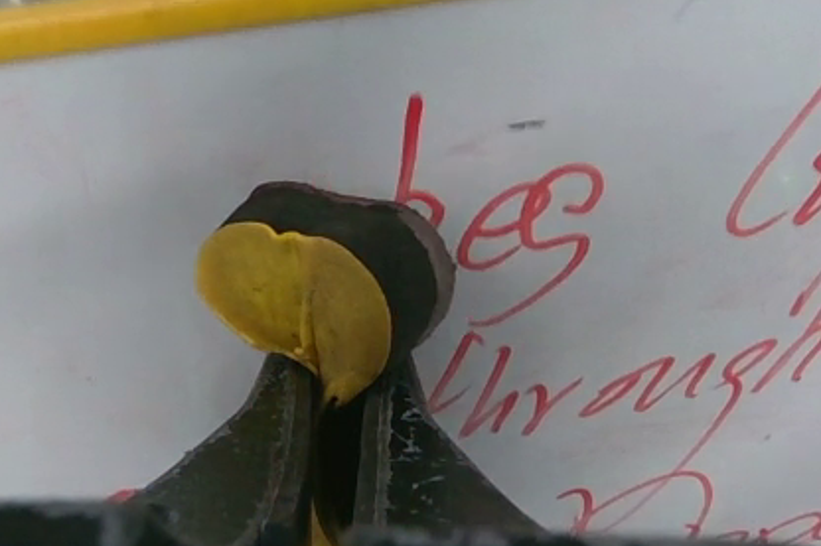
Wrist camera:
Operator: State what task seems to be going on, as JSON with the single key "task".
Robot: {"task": "erasing red writing from a whiteboard"}
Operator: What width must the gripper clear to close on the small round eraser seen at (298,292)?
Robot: about 3.2 cm
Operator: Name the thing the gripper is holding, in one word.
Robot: Eraser
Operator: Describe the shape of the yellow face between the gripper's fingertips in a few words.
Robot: Rounded, pinched like a heart
